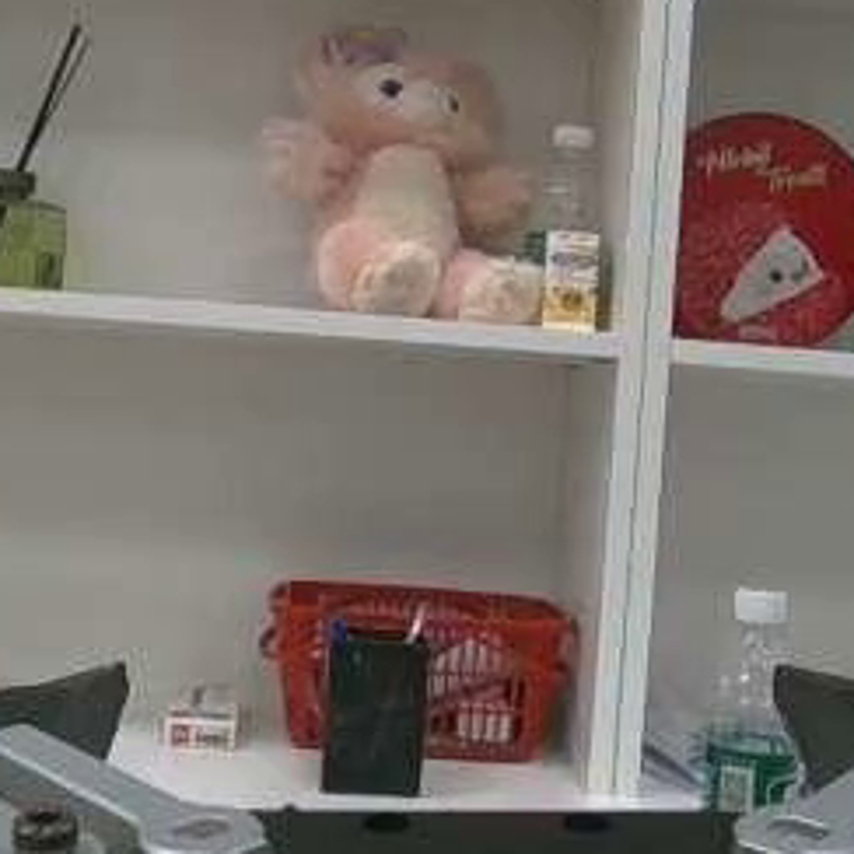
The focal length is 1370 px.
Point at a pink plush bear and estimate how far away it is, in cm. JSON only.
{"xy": [390, 155], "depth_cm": 111.4}
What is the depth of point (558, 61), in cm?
123.1
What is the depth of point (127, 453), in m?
1.219
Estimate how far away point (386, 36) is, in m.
1.156
